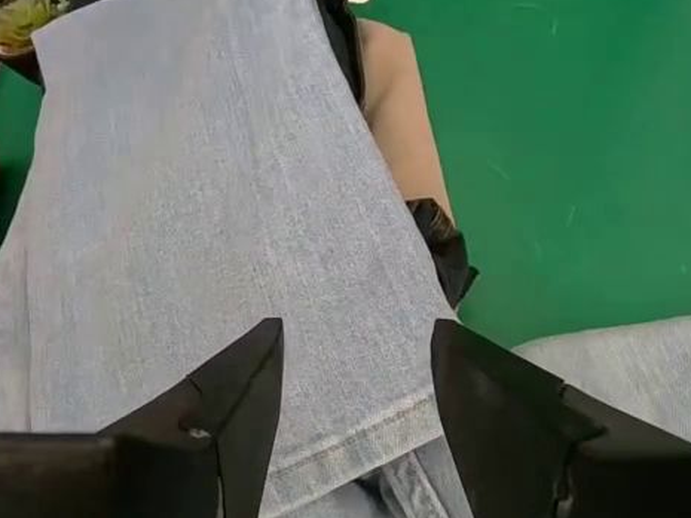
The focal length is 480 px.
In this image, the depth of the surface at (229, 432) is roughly 63mm.
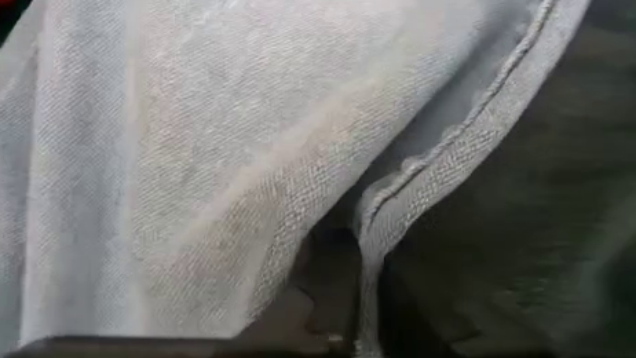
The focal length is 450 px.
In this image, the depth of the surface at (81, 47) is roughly 129mm.
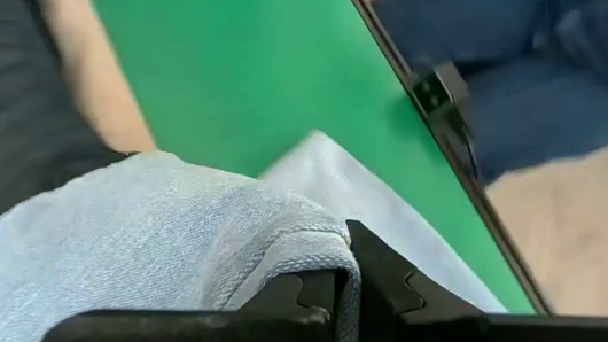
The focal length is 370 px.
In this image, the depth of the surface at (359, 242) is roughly 90mm.
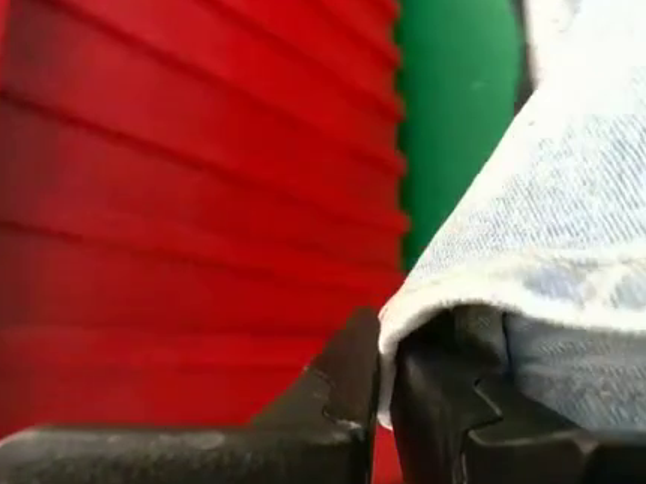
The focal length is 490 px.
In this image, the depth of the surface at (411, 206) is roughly 255mm.
